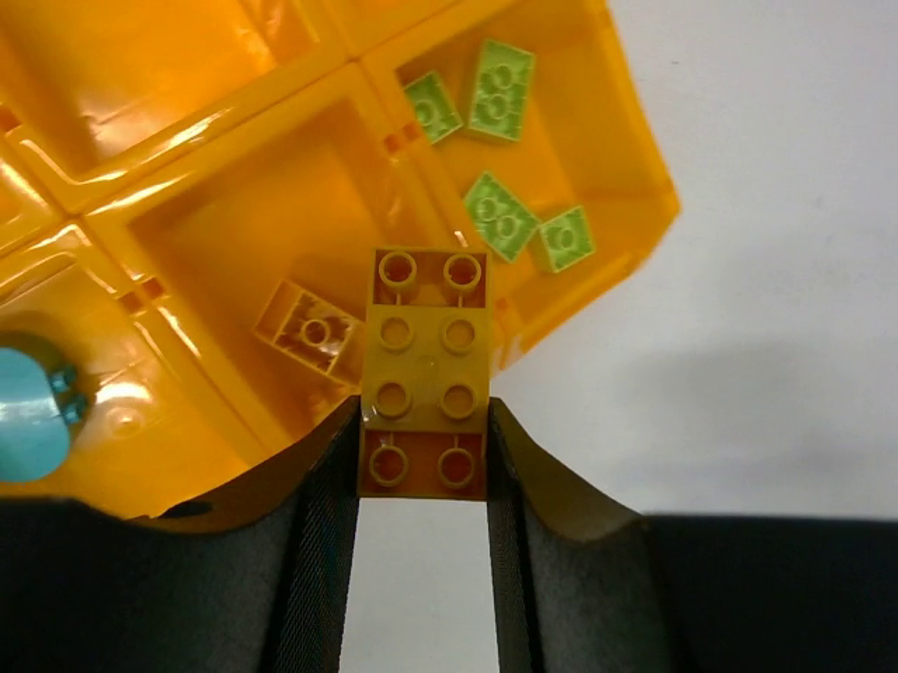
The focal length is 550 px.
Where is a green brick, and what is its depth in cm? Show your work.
Pixel: (507, 225)
Edges: (470, 189), (525, 245)
Size in the image = sqrt((525 - 470)^2 + (245 - 189)^2) = 78 px
Real size ≈ 4.6 cm
Distance = focal length * real size / size in the image = 550 * 4.6 / 78 = 32.4 cm
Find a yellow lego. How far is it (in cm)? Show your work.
Pixel: (425, 379)
Edges: (421, 497), (431, 250)
Size in the image = sqrt((431 - 421)^2 + (497 - 250)^2) = 247 px
Real size ≈ 6.0 cm
Distance = focal length * real size / size in the image = 550 * 6.0 / 247 = 13.4 cm
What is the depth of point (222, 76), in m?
0.266
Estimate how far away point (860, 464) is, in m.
0.541
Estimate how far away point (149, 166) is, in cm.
19.8
